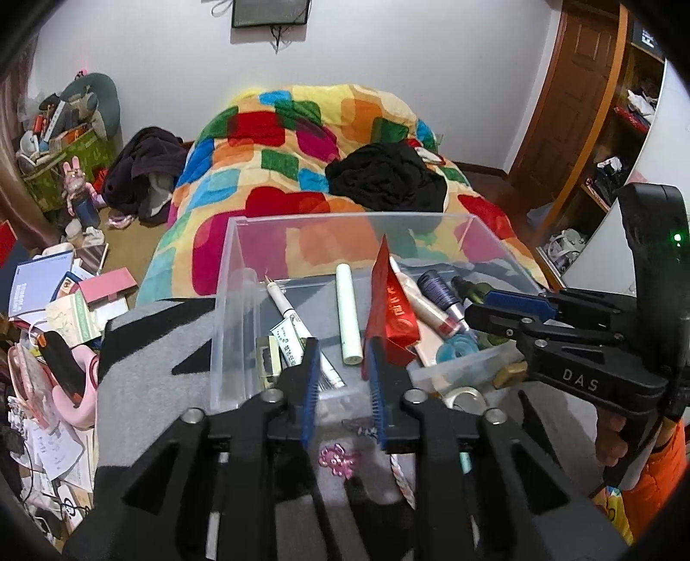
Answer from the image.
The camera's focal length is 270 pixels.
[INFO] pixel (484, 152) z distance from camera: 1902 mm
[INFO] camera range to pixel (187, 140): 1289 mm
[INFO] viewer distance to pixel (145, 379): 162 mm
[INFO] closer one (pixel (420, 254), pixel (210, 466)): pixel (210, 466)
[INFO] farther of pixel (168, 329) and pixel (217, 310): pixel (168, 329)
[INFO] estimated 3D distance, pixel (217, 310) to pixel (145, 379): 114 mm
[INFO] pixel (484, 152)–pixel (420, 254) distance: 2244 mm
